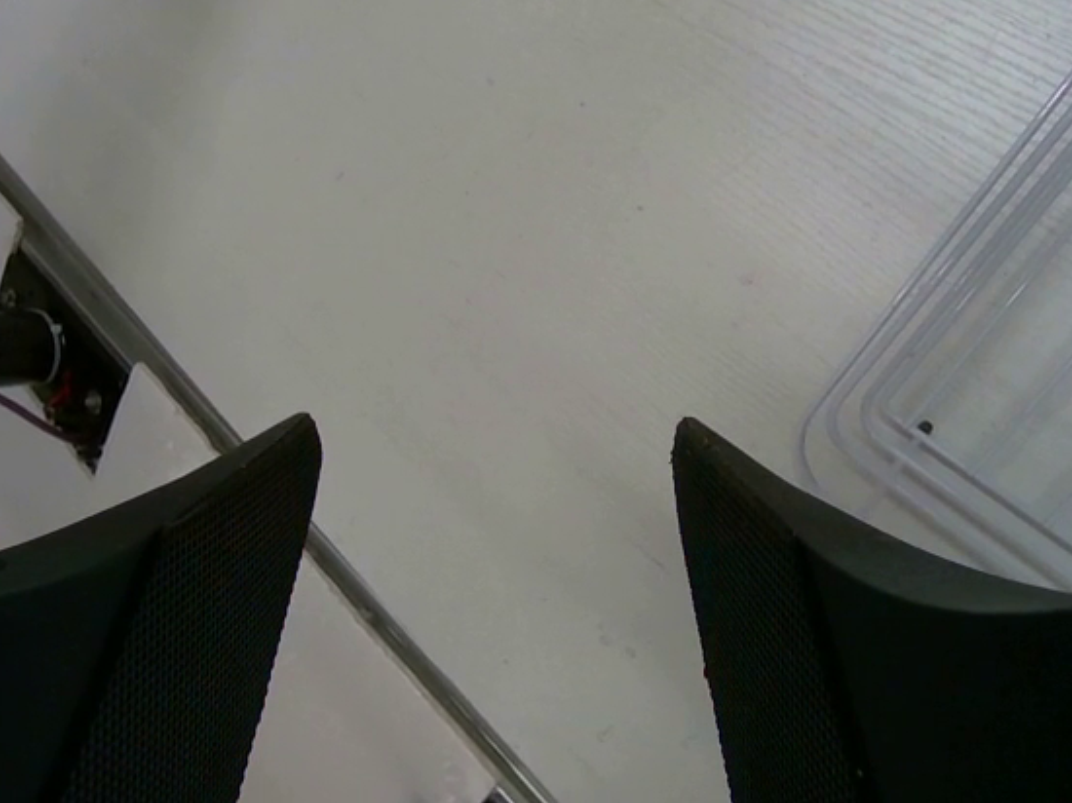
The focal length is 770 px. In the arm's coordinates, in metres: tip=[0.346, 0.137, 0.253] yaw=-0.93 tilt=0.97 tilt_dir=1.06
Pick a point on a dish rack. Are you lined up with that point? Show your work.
Dish rack: at (993, 404)
Where the gripper would land, going straight down: (775, 371)
Gap right in the picture ≈ 0.089 m
Gap up in the picture ≈ -0.010 m
Picture right, in the arm's axes = (cos(yaw), sin(yaw)) = (cos(-0.93), sin(-0.93)) = (0.598, -0.802)
Picture up, in the arm's axes = (-sin(yaw), cos(yaw)) = (0.802, 0.598)
Move = gap right × picture right + gap up × picture up = 0.089 × (0.598, -0.802) + (-0.010) × (0.802, 0.598) = (0.045, -0.077) m
New position = tip + move = (0.346, 0.137) + (0.045, -0.077) = (0.391, 0.060) m
Length of the move = √(0.045² + (-0.077)²) = 0.089 m
Lined up (within 0.02 m)? 0.089 ≥ 0.02, so no
